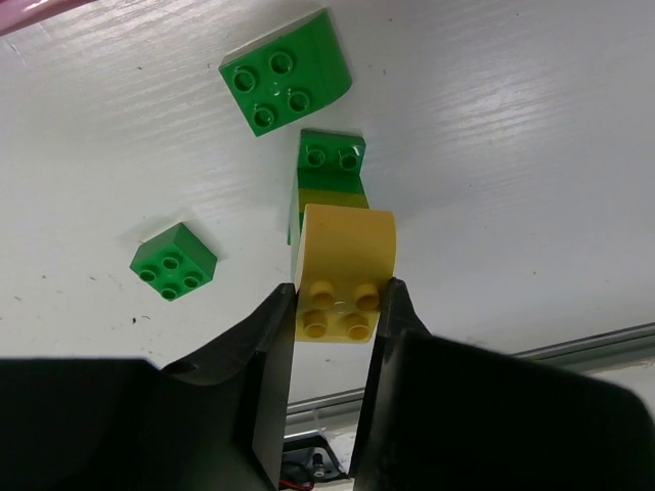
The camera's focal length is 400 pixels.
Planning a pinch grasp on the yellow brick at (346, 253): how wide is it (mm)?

Approximately 33mm.

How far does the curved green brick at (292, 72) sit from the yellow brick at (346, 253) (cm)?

Approximately 7.7cm.

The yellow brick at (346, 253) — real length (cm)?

Approximately 5.1cm.

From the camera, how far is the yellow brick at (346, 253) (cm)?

Approximately 13.9cm.

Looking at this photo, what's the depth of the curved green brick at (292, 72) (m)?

Approximately 0.158m.

